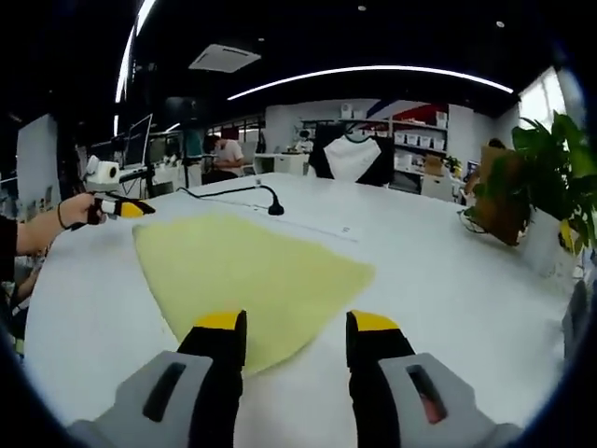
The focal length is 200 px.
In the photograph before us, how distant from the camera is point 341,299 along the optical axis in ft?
0.639

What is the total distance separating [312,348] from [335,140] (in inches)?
41.87

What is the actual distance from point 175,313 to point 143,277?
0.100 meters

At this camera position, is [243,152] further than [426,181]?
Yes

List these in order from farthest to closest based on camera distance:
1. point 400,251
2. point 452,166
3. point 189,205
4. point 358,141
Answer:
point 452,166
point 358,141
point 189,205
point 400,251

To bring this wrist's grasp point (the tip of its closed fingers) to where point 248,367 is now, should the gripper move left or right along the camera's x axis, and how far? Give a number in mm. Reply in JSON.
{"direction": "left", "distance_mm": 47}

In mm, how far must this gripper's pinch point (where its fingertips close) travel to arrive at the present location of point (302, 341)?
48

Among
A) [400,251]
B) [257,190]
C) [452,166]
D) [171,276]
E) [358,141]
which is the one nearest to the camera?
[171,276]

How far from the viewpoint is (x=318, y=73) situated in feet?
10.197

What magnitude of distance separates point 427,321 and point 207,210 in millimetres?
503

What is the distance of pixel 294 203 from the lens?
0.534 meters

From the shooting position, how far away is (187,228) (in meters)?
0.352

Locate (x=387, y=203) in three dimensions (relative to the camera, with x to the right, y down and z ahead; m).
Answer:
(0.291, -0.065, 0.575)

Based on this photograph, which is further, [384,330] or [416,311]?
[416,311]

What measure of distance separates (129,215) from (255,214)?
281 millimetres

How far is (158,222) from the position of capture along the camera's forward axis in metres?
0.391

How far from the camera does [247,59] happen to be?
2338 mm

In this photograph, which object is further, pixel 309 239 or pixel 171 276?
pixel 309 239

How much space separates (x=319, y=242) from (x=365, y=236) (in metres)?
0.090

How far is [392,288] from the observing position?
0.206 m

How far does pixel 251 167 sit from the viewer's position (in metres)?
2.644

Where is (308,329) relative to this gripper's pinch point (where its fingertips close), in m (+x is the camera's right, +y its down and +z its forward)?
(0.000, 0.039, 0.030)

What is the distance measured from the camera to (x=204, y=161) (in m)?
2.319

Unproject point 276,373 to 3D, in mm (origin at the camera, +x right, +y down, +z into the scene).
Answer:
(-14, 112, 115)

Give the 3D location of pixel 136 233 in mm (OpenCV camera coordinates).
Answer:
(-337, 22, 317)

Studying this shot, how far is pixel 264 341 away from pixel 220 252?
0.552 feet

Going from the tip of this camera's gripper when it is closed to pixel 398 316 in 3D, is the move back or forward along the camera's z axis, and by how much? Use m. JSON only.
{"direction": "forward", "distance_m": 0.036}
